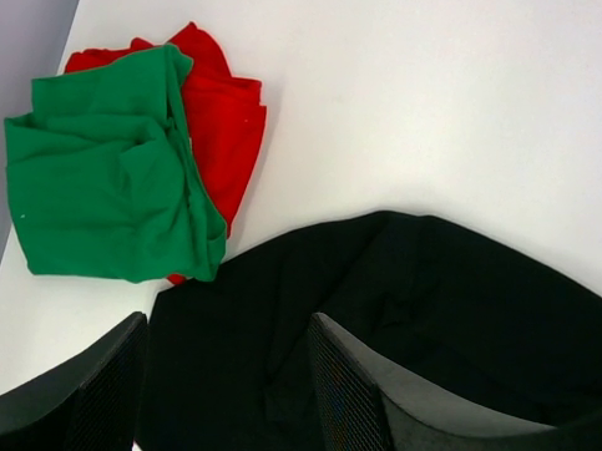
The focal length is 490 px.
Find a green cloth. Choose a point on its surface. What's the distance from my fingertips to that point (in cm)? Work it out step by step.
Where the fingertips would meet: at (226, 327), depth ≈ 14.9 cm
Green cloth: at (110, 202), depth ≈ 48.3 cm
Ahead = object depth - fingertip depth = 48.3 - 14.9 = 33.4 cm
Right of the fingertips ≈ -12.3 cm
Down from the fingertips ≈ -8.2 cm
Straight-line distance = sqrt(ahead^2 + right^2 + down^2) = sqrt(33.4^2 + (-12.3)^2 + (-8.2)^2) = 36.5 cm
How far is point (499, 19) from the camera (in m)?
0.472
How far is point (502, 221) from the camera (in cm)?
45.8
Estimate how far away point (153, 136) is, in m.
0.431
